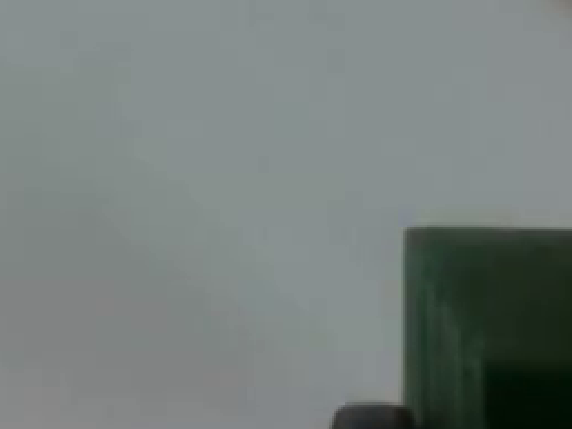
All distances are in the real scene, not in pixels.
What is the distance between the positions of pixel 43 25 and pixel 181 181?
64mm

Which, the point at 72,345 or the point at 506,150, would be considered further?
the point at 72,345

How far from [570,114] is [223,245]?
0.329 ft

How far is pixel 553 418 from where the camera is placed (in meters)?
0.089

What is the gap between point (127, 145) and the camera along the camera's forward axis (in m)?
0.392

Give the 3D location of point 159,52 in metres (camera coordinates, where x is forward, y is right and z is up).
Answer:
(0.391, -0.037, 0.047)

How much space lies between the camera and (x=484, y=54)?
1.216 feet

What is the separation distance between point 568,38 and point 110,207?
0.135 meters

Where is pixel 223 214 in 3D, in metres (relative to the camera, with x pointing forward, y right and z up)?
(0.385, -0.017, 0.000)

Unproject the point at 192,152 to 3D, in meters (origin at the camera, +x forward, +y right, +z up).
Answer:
(0.387, -0.027, 0.018)

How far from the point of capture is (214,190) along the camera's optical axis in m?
0.385

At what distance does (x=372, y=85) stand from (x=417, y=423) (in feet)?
0.862

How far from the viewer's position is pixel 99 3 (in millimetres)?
396

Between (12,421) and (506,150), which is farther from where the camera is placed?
(12,421)

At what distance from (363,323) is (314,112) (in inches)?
2.34

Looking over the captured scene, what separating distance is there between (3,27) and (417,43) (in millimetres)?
124

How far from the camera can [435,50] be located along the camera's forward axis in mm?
373

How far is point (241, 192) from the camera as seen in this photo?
0.384 meters

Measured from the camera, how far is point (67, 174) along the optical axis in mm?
395

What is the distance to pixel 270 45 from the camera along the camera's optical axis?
384mm
